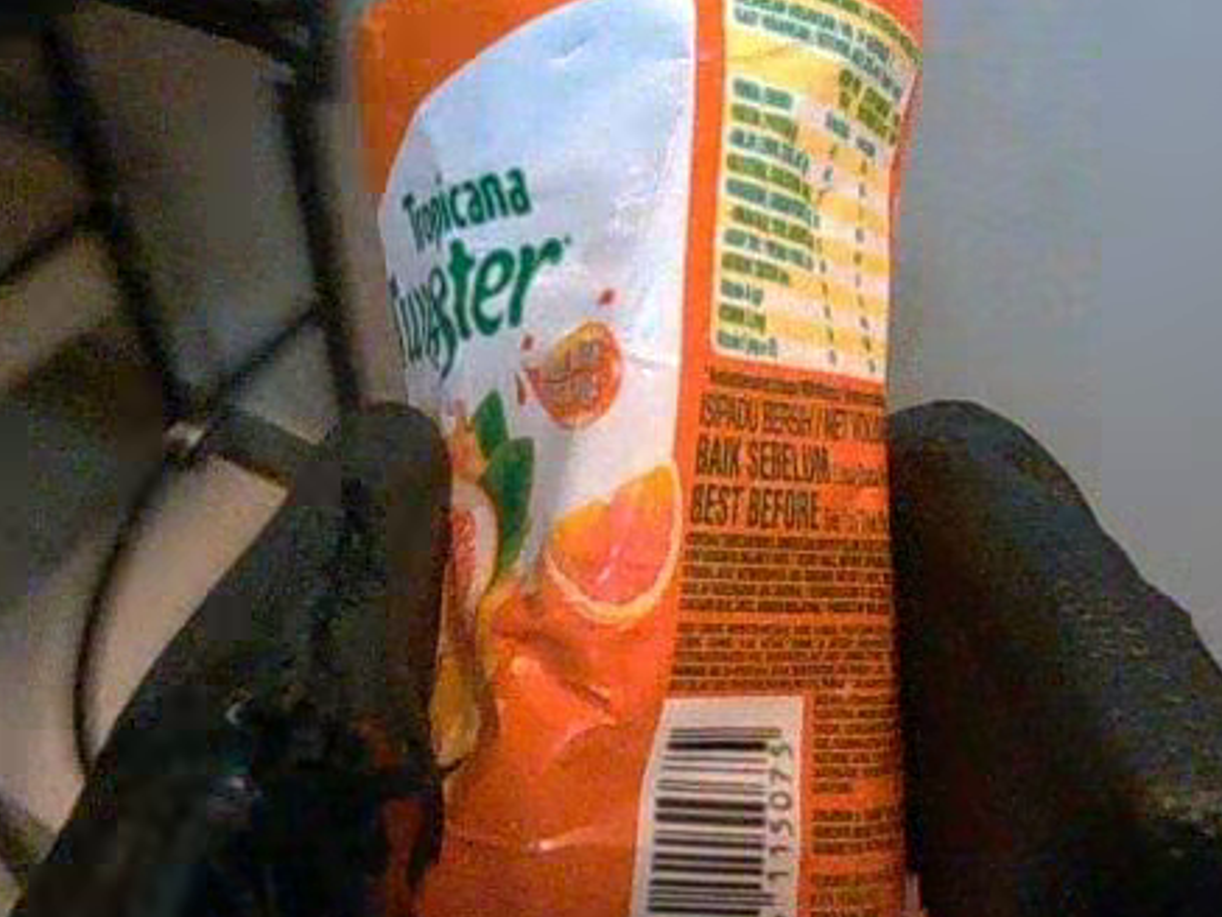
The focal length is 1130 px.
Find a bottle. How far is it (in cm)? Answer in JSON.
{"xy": [641, 43], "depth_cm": 8.2}
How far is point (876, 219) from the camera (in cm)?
9.0
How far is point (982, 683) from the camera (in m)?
0.071
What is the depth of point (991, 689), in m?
0.070
